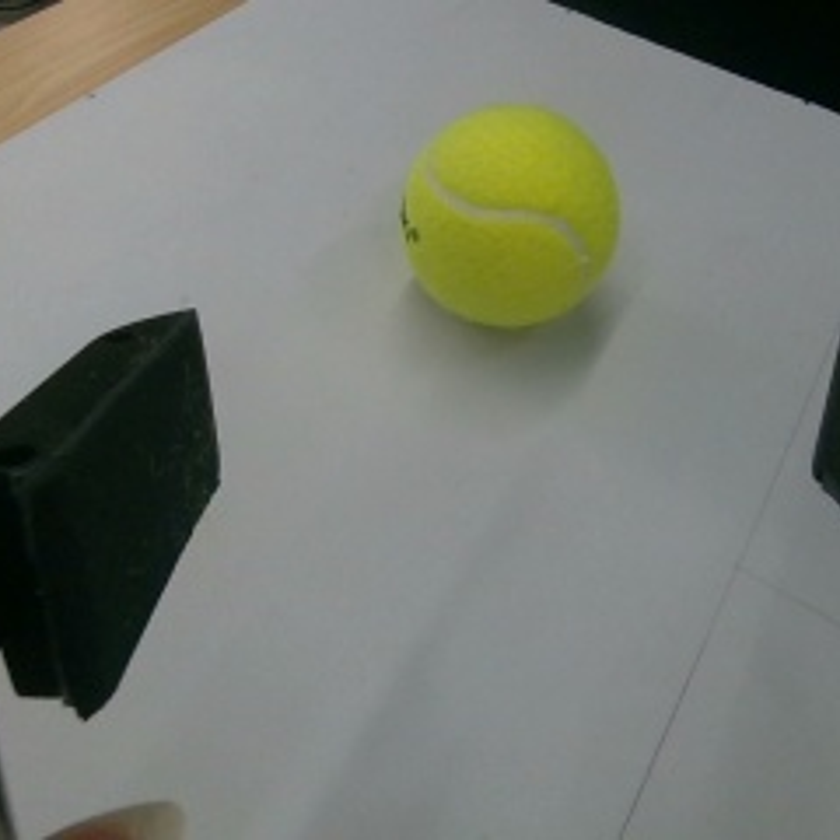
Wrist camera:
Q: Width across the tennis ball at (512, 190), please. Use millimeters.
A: about 61 millimeters
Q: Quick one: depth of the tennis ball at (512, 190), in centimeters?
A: about 20.3 centimeters
